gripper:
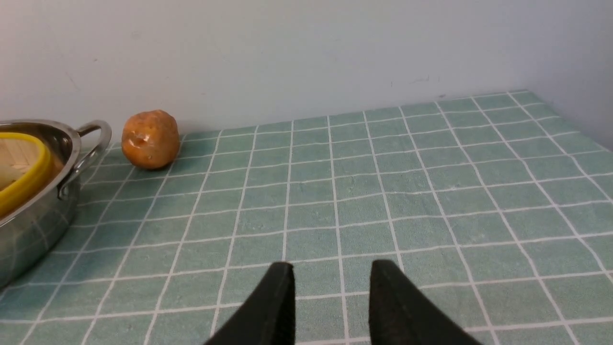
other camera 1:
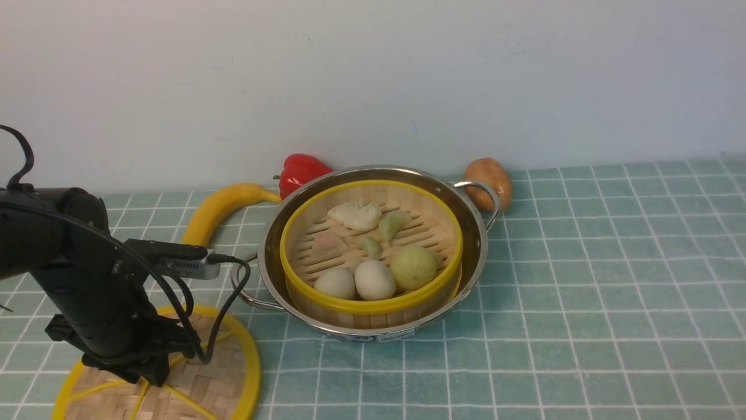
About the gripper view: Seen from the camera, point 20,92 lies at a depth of 565 mm.
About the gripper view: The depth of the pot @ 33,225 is 380 mm.
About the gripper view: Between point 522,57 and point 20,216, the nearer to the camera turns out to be point 20,216.
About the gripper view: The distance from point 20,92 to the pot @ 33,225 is 278 mm.
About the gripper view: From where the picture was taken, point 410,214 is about 392 mm away.
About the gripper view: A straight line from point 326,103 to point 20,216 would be 365 mm long.
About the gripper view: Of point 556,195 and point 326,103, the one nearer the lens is point 556,195.
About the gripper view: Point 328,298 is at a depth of 325 mm.
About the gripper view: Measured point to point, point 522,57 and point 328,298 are 412 mm apart.
